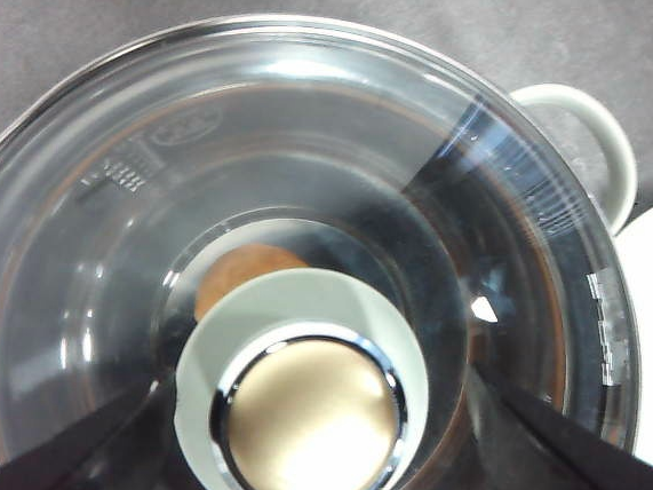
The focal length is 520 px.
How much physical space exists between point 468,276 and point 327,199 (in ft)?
0.264

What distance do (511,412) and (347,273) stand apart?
18.2 cm

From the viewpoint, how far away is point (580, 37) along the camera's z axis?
1.115 ft

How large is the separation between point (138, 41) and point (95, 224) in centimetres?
7.5

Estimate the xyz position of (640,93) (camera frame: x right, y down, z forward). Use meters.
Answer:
(0.206, -0.099, 0.342)

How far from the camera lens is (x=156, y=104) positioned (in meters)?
0.177

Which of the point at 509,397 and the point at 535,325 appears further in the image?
the point at 535,325

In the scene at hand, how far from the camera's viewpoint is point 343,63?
180mm

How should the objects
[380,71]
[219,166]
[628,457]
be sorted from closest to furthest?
[628,457] < [380,71] < [219,166]

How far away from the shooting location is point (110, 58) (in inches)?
6.57

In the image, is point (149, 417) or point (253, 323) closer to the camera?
point (149, 417)

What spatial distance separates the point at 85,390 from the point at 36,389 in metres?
0.031

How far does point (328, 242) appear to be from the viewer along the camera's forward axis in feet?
0.911

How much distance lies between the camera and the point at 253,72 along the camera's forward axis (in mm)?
180

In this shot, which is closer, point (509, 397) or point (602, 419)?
point (509, 397)

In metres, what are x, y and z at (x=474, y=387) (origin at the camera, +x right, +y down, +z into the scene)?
(0.034, 0.033, 0.120)

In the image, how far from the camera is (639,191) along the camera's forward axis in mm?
340

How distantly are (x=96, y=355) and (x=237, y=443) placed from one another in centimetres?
14.7

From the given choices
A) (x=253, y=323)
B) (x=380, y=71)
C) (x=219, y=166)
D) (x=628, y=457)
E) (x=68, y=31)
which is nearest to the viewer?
(x=628, y=457)

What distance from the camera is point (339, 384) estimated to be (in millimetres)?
118

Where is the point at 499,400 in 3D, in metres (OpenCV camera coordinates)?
(0.035, 0.031, 0.105)

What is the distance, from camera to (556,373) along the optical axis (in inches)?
7.96

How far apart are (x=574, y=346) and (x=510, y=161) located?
7.3 cm
